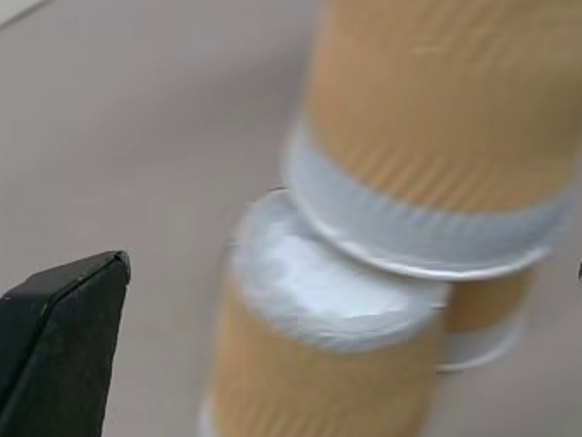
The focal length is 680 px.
Which of these two is further from the camera: the point at [441, 240], the top cup at [479, 42]? -> the point at [441, 240]
What distance separates the point at [393, 264] from the camera? Roughly is fine. Say it as you would aloud. -> fifteen centimetres
How far away from the viewer does the point at [272, 375] sit? Roughly is fine. Say it as you would aloud. -> fifteen centimetres
Estimate how far the point at [272, 375] lies from the point at [419, 62] in the physical scene. Roughly is fine. Say it as you would aloud. -> seven centimetres
Guess how far the point at [7, 315] is from the lens. Roughly is fine. Say it as you would aloud. -> seven centimetres
When you look at this photo, can you tell me which of the two, the point at [419, 62] or the point at [35, 16], is positioned farther away from the camera that took it? -> the point at [35, 16]
